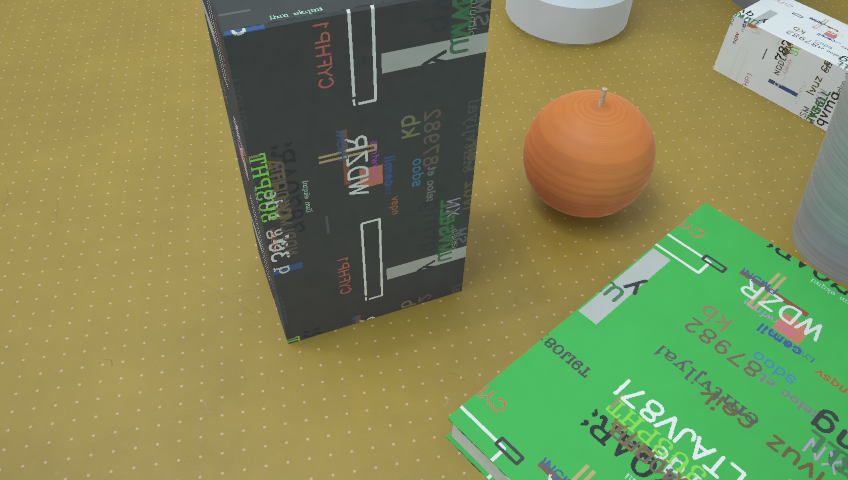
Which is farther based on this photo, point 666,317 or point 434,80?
point 666,317

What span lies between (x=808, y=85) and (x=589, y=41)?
141 mm

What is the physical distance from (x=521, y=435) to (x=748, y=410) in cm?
9.5

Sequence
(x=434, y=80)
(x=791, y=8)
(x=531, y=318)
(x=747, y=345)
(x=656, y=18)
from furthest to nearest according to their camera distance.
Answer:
(x=656, y=18) > (x=791, y=8) > (x=531, y=318) > (x=747, y=345) > (x=434, y=80)

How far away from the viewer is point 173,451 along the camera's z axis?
0.945 feet

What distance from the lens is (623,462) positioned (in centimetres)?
27.1

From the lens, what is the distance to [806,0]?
54.8cm

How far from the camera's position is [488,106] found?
44.8 cm

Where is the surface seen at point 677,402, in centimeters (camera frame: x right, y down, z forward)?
(10.4, 6.7, 28.9)

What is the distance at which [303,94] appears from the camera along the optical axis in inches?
9.06

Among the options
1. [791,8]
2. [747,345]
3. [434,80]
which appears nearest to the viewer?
[434,80]

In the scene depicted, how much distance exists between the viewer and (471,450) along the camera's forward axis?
0.938 ft

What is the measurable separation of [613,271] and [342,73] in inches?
7.51

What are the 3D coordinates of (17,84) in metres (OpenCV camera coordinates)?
(-0.260, -0.099, 0.451)

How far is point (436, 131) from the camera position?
0.264 m

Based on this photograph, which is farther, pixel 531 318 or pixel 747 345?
pixel 531 318

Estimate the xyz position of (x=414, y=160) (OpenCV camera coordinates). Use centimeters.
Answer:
(-0.4, -3.0, 27.1)

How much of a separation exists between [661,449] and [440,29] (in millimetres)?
179

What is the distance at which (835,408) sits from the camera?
28.9 cm

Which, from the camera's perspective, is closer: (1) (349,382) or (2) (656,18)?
(1) (349,382)

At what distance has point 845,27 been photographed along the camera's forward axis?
44.1cm

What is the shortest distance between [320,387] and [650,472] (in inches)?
5.50

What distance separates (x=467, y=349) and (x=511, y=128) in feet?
0.540
